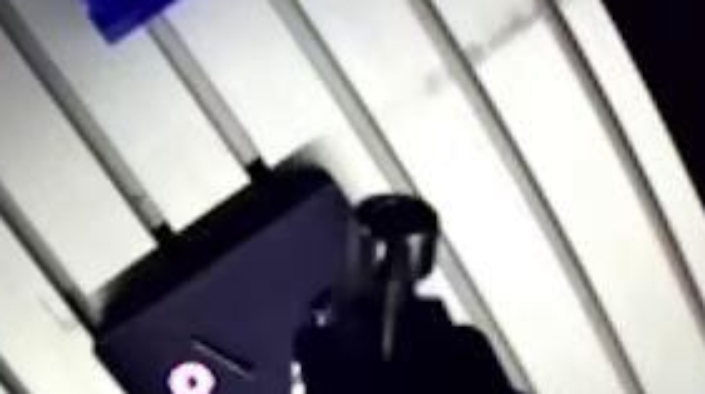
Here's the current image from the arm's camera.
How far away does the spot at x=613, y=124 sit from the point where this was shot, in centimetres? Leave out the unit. 44.8
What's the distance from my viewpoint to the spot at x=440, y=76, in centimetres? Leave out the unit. 42.3
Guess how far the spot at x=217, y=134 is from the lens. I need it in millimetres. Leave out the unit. 412
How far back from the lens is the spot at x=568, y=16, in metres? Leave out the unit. 0.427
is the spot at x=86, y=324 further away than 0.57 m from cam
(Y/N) N.
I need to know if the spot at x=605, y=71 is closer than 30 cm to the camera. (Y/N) N.
